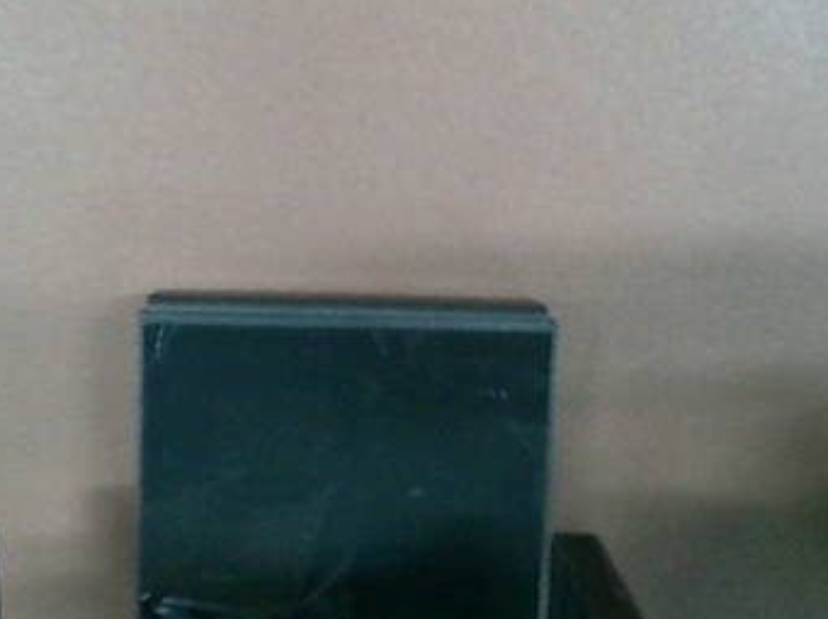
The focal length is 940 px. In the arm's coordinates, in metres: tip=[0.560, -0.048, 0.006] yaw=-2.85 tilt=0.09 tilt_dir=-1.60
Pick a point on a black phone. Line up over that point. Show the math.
Black phone: at (343, 527)
Going straight down, the gripper lands at: (281, 554)
Error right in the image ≈ 0.010 m
Error up in the image ≈ 0.005 m
Image right, in the arm's axes = (cos(yaw), sin(yaw)) = (cos(-2.85), sin(-2.85)) = (-0.958, -0.287)
Image up, in the arm's axes = (-sin(yaw), cos(yaw)) = (0.287, -0.958)
Move = error right × image right + error up × image up = 0.010 × (-0.958, -0.287) + 0.005 × (0.287, -0.958) = (-0.008, -0.008) m
Target = tip + move = (0.560, -0.048) + (-0.008, -0.008) = (0.552, -0.056) m
Distance to move = √((-0.008)² + (-0.008)²) = 0.011 m
Lined up before the move (within 0.02 m)? 0.011 < 0.02, so yes
